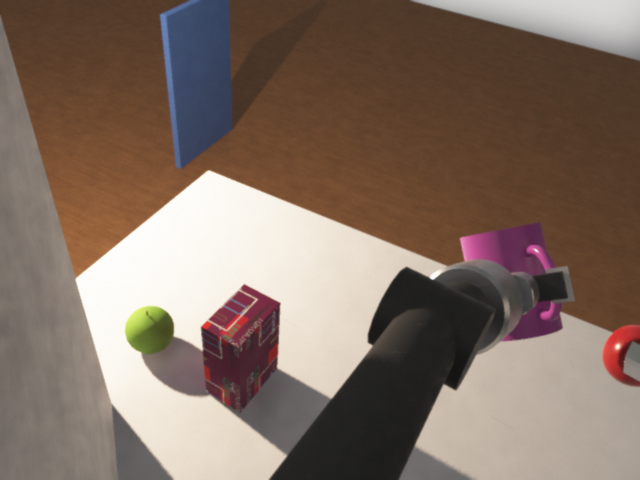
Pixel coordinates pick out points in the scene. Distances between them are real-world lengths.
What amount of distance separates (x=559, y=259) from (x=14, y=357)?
253.5 cm

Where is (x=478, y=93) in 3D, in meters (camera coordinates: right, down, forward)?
(0.986, -0.911, 3.659)

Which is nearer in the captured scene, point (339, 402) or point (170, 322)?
point (339, 402)

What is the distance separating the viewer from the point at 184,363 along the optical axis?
0.930 metres

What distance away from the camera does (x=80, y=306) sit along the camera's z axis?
2.272 feet

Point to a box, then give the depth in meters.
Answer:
(241, 346), 0.773 meters

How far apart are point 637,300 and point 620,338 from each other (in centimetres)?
202.0

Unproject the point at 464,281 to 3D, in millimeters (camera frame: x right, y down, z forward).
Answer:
(108, 31, 441)

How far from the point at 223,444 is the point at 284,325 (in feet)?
0.769

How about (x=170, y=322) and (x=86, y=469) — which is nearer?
(x=86, y=469)

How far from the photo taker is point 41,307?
45.5 centimetres

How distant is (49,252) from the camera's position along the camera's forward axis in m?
0.535

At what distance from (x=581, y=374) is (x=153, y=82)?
306.2 cm

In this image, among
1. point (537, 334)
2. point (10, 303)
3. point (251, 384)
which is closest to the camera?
point (10, 303)

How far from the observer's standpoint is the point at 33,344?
40.5 centimetres

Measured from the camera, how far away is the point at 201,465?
80.9 centimetres

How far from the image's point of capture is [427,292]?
366 mm

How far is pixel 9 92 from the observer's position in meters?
0.469
